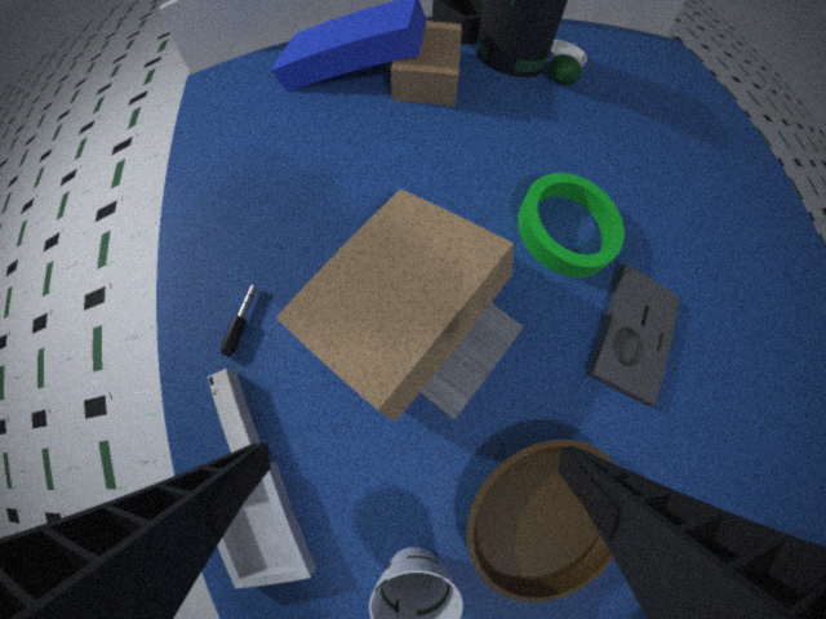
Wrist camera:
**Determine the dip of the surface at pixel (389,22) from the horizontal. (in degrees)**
18 degrees

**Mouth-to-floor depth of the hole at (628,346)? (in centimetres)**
1 cm

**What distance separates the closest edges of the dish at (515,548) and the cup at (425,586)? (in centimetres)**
2 cm

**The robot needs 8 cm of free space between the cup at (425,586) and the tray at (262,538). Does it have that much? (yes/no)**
no

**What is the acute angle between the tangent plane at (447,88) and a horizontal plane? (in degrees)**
90 degrees

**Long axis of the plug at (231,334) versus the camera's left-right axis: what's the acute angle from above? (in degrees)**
72 degrees

